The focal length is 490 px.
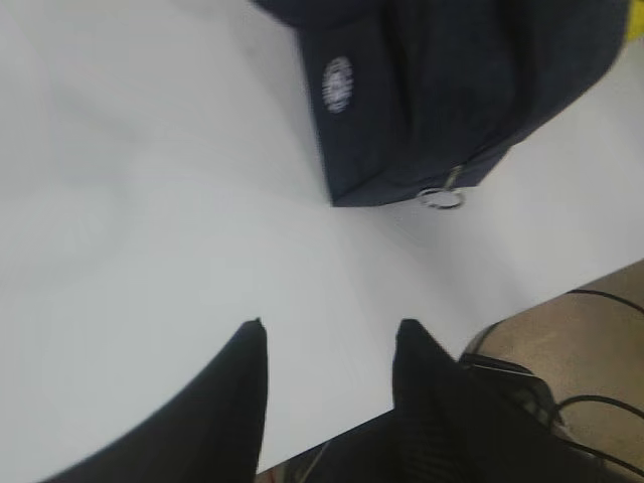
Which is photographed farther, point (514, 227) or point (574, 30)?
point (514, 227)

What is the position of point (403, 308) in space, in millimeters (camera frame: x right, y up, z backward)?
(63, -65, -385)

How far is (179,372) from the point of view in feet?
1.161

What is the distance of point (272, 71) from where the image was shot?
405 millimetres

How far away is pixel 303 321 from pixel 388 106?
0.570 ft

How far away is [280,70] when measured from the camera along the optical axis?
0.406 meters

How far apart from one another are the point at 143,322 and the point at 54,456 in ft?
0.332

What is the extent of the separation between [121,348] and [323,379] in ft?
0.479

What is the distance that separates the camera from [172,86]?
391mm

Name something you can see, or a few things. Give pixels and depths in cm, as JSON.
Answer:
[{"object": "bag", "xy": [453, 81], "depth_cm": 24.4}]

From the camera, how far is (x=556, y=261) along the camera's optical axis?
408mm

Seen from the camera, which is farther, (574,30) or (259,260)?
(259,260)

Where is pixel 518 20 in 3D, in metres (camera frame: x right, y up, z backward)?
(0.091, 0.094, -0.230)

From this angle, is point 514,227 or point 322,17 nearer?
point 322,17

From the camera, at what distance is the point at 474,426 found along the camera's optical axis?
0.246ft

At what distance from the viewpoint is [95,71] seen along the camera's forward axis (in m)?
0.385

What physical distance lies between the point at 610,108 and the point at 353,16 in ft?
0.886

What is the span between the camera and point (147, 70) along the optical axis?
0.391 metres
